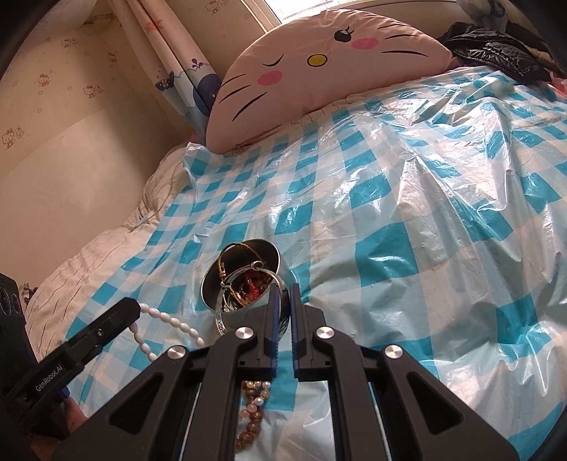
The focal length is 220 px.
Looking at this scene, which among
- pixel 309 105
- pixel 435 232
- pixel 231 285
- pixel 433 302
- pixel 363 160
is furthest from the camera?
pixel 309 105

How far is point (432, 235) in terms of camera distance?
0.538 feet

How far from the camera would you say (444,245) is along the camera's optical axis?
15.0cm

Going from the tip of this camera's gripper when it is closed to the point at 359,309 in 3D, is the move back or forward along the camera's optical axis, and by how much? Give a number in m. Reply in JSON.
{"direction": "forward", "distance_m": 0.041}

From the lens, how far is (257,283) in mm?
241

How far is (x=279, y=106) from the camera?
729 mm

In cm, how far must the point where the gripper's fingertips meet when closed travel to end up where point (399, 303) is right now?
9.6

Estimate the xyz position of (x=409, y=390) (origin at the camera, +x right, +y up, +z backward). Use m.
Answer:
(0.037, -0.046, -0.045)

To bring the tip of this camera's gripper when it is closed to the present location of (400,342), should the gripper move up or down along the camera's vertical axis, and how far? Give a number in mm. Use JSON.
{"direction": "down", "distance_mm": 43}

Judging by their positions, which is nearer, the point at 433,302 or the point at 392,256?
the point at 433,302

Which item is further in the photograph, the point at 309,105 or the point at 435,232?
the point at 309,105

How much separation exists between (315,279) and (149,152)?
113.0 centimetres

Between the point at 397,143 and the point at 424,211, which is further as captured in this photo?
the point at 397,143

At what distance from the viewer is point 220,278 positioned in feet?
0.807

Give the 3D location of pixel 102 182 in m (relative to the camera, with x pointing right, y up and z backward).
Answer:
(-0.775, 0.236, -0.666)

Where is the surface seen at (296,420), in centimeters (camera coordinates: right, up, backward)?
(0.8, -12.8, -11.3)

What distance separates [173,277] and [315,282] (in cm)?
28.5

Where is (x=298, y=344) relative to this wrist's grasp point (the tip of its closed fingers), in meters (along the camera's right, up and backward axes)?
(0.004, -0.003, 0.055)

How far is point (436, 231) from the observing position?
162 millimetres

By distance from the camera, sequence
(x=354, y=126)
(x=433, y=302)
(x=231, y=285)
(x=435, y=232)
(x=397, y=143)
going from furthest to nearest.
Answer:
(x=354, y=126) → (x=397, y=143) → (x=231, y=285) → (x=435, y=232) → (x=433, y=302)

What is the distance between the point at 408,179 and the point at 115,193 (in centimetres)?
101.5

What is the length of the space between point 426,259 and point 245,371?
0.167 metres

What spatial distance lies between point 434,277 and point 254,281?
0.614 ft

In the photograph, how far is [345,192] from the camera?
29.3cm

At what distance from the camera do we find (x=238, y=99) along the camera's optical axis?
0.725 metres

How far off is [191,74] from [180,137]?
0.465m

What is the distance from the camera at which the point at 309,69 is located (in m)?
0.613
